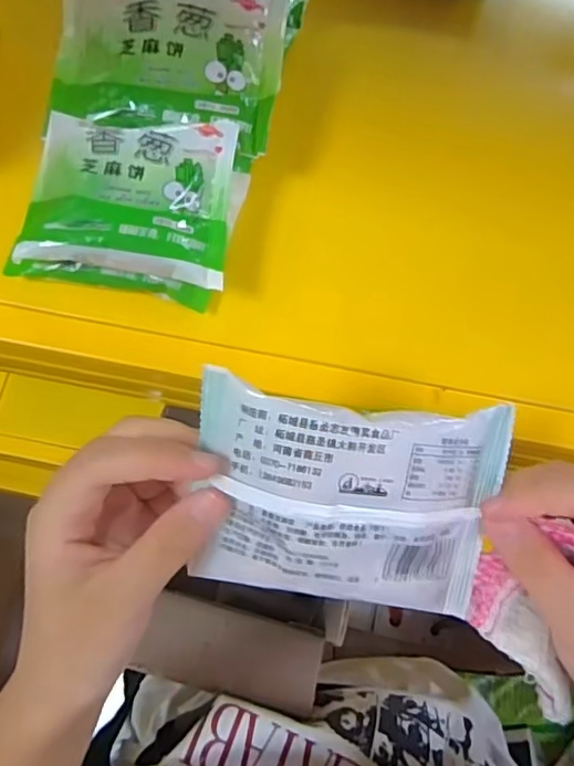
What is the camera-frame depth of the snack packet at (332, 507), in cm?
24.4
